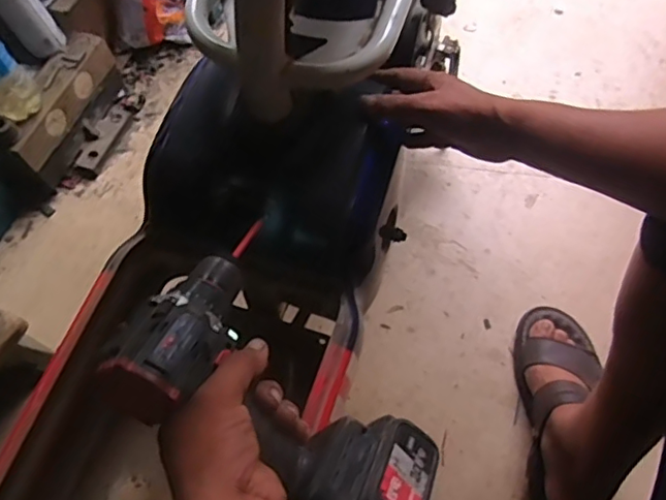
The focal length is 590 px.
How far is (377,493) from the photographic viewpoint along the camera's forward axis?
410mm

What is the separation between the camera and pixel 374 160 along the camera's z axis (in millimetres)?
564

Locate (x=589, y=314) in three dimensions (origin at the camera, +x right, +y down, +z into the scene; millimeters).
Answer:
(389, 98, 853)

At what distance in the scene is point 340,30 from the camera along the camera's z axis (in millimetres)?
531

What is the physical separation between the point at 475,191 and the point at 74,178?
2.188 ft

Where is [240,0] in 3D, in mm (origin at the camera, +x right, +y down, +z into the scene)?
(-68, -187, 449)

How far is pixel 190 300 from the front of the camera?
0.427 metres

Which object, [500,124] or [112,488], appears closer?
[500,124]

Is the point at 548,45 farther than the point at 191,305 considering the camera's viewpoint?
Yes

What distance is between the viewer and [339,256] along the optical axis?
1.832 ft

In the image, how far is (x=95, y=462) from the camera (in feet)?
2.141

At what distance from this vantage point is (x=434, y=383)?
0.819 metres

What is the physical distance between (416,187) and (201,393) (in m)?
0.663

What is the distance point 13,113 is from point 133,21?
30.2 centimetres

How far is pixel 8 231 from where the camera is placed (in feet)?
3.254

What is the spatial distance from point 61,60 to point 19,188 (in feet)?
0.721

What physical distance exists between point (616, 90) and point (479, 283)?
20.83 inches

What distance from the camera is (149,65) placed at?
1.121 m

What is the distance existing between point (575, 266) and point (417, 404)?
1.078 ft

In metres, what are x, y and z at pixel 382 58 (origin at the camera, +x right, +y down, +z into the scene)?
(0.044, -0.165, 0.502)

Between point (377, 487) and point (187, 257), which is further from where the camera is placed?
point (187, 257)

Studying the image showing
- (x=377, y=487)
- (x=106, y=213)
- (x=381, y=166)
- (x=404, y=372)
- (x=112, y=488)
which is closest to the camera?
(x=377, y=487)

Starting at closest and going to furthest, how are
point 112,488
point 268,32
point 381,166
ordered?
1. point 268,32
2. point 381,166
3. point 112,488
